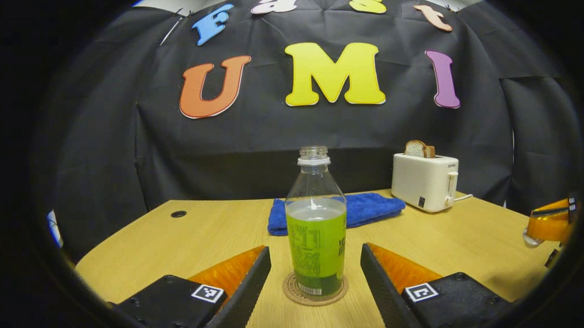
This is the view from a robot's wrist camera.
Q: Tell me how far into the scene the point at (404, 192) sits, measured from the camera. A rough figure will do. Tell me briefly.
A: About 44 cm from the camera.
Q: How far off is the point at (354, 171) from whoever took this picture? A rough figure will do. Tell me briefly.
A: Looks like 54 cm.
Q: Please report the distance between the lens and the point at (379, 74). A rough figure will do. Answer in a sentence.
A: It's roughly 50 cm from the lens.
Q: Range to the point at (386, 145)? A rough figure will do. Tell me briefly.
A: Maybe 52 cm.
